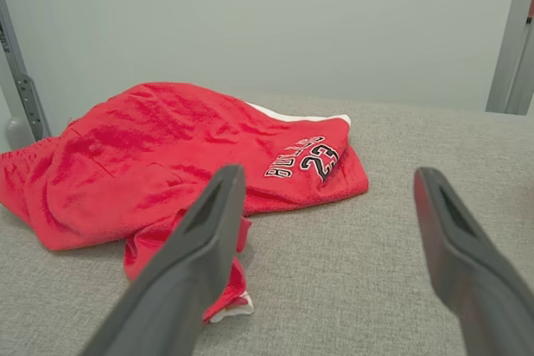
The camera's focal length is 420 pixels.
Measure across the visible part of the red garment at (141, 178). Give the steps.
Physical size ≈ 24.9 cm
Endpoints: (26, 222), (307, 117)
Apparent size = √((307 − 26)² + (222 − 117)²) = 300 px
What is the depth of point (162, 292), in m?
0.071
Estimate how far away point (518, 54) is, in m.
0.721
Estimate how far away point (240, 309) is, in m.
0.234
